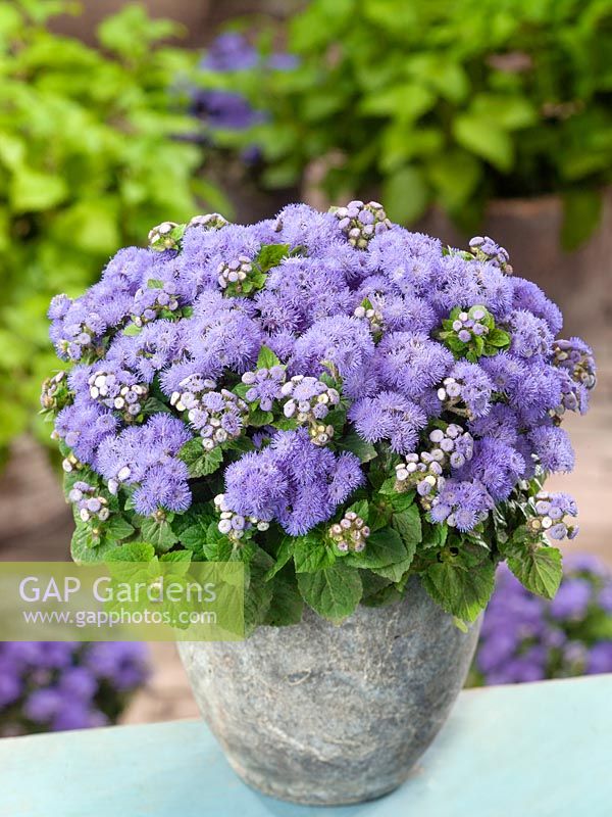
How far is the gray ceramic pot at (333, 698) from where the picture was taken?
1000 millimeters
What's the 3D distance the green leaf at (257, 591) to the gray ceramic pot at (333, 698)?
102 millimeters
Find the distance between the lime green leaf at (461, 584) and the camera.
966 millimeters
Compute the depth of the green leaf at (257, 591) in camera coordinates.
944 millimeters
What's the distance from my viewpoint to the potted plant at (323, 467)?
926 millimeters
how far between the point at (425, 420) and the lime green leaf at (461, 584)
107 millimeters
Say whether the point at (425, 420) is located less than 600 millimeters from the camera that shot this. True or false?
false
